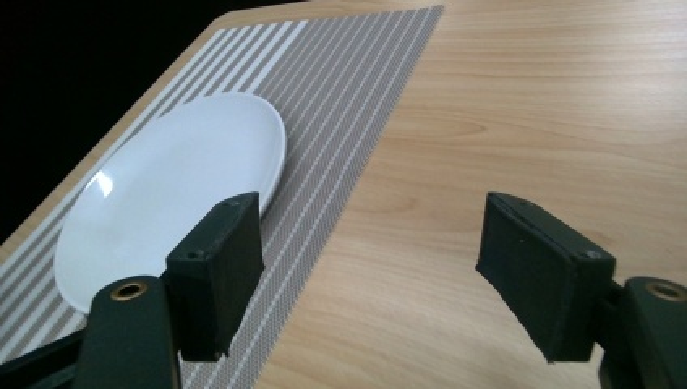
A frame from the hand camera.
Q: How far away does point (182, 99) sit from the point where this was shot? Report lengths in inches. Tell me briefly.
A: Judging by eye, point (182, 99) is 15.0 inches from the camera.
Q: If I'm looking through this camera, how far away is point (459, 23)? Report lengths in inches. Use a full sentence.
A: Seen from the camera, point (459, 23) lies at a depth of 11.4 inches.
Q: Which is the more faraway one, point (439, 158) or point (483, 44)? Use a full sentence.
A: Depth comparison of point (439, 158) and point (483, 44): the farther is point (483, 44).
Q: distance from camera to the mat seen at (349, 98)? Report lengths in inches. Use a full sentence.
A: The distance between the lens and the mat seen at (349, 98) is 11.1 inches.
Q: Range to point (302, 216)? Report lengths in inches. Use a full sentence.
A: In this image, the depth of point (302, 216) is roughly 8.9 inches.
Q: Can you tell if point (658, 179) is more than 5 inches away from the camera?
A: Yep
Q: Tell me how far into the scene point (527, 49) sits, measured from the camera. Report lengths in inches. Tell me briefly.
A: Looking through the camera, point (527, 49) is about 9.6 inches away.
